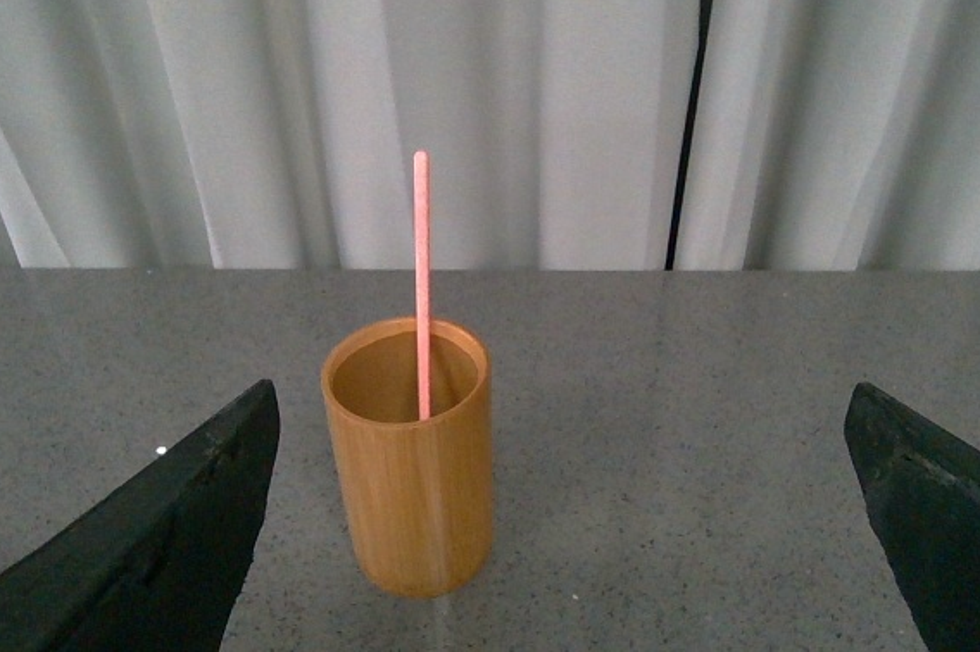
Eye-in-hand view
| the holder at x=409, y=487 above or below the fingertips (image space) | below |
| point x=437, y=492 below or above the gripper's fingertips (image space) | below |
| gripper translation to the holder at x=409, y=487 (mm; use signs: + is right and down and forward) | -47, 185, 142 |
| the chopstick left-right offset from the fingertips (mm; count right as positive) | -46 |
